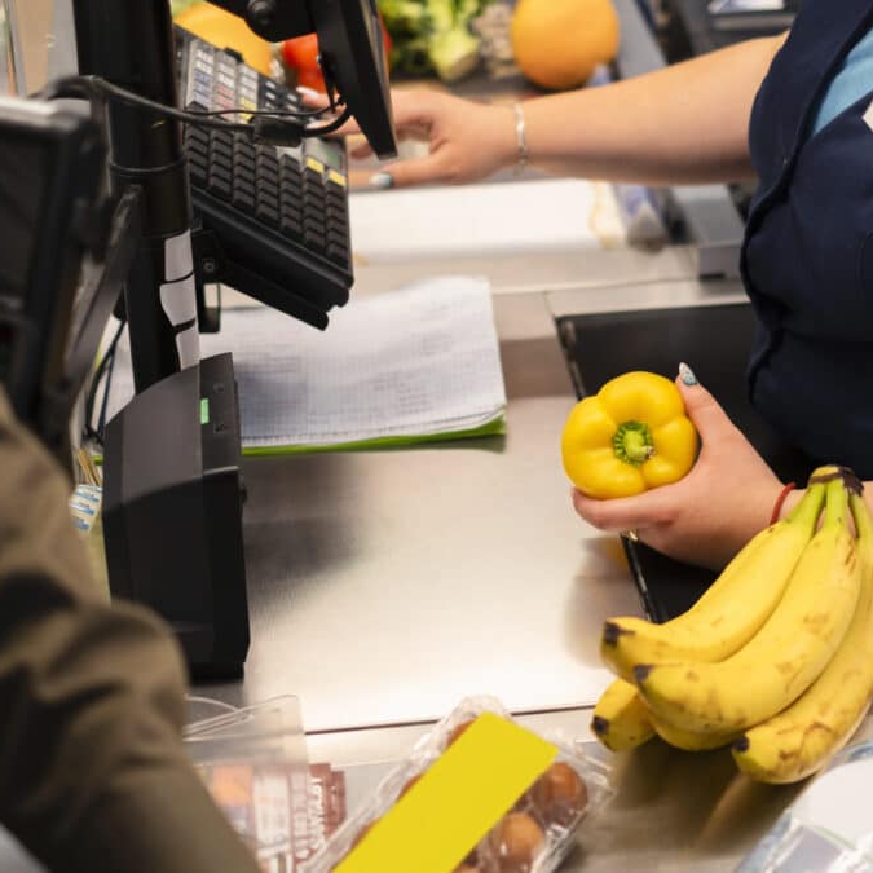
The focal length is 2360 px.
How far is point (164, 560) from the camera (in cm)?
133.8
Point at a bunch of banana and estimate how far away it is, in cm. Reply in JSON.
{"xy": [767, 646], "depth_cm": 130.7}
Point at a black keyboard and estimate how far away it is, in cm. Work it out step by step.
Location: (264, 192)
Opposite edges: (180, 30), (323, 325)
Size in the image = sqrt((323 - 180)^2 + (325 - 30)^2) = 328 px
Actual size: about 21.9 cm
Depth = focal length * actual size / size in the image = 2360 * 21.9 / 328 = 157.6 cm
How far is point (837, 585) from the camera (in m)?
1.330
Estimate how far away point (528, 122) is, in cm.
177.3
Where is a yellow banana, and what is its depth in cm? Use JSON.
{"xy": [840, 679], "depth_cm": 133.7}
